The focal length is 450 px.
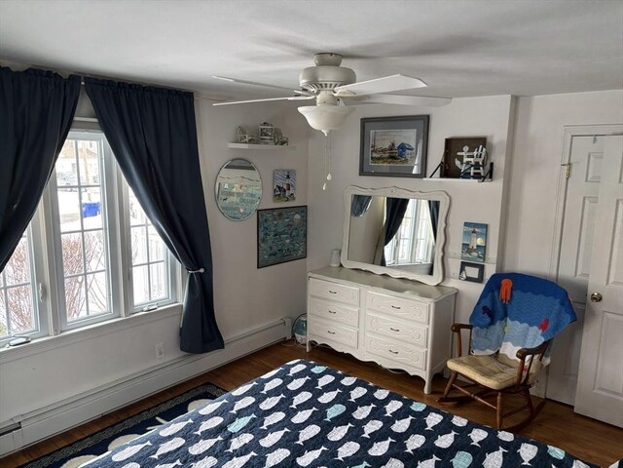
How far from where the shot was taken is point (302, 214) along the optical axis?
4.79 meters

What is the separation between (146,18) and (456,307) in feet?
10.7

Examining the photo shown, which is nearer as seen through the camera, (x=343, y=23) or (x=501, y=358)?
(x=343, y=23)

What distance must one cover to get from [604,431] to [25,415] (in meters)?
3.98

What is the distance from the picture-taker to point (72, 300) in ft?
10.4

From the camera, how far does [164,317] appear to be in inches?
143

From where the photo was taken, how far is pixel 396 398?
2525 millimetres

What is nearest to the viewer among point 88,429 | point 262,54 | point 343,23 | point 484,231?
point 343,23

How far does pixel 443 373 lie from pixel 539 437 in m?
0.98

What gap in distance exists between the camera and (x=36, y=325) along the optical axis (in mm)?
2988

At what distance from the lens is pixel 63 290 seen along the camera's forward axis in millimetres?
3076

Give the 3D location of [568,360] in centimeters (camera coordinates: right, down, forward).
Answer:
(202, 99, 352)

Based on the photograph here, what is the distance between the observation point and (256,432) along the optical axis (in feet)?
7.16

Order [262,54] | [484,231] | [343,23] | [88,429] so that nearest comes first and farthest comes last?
[343,23] < [262,54] < [88,429] < [484,231]

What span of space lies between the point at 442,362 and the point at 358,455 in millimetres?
2047

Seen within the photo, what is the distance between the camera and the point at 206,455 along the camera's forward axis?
201 centimetres

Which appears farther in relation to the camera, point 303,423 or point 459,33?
point 303,423

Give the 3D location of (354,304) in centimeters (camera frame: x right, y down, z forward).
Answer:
(39, 64, 404)

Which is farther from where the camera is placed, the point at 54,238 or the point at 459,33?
the point at 54,238

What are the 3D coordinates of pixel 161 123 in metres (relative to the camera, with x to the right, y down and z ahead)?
(-1.13, -0.83, 3.38)

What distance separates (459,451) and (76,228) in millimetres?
2755

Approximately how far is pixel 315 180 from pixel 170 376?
7.76 ft

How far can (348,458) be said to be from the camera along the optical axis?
2.00 meters
